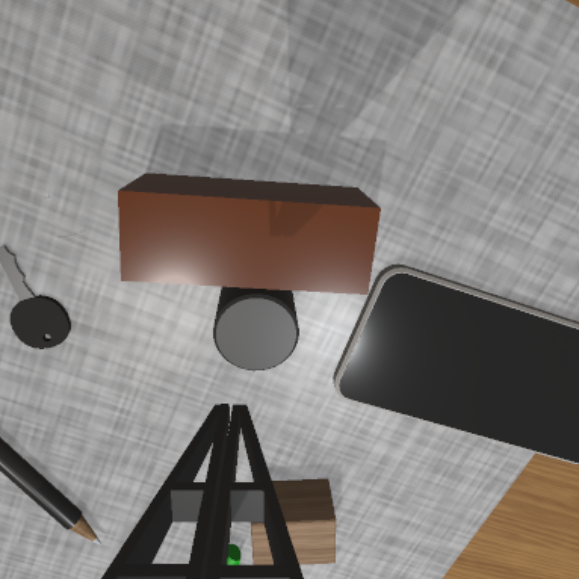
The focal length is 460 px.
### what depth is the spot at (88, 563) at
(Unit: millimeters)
278

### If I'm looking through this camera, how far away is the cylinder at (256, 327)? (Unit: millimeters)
181

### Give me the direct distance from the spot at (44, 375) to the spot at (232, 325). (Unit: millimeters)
114

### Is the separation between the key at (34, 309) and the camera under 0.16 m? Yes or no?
No.

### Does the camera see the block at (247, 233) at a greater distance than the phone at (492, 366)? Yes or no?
No.

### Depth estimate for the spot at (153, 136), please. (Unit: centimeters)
18.6

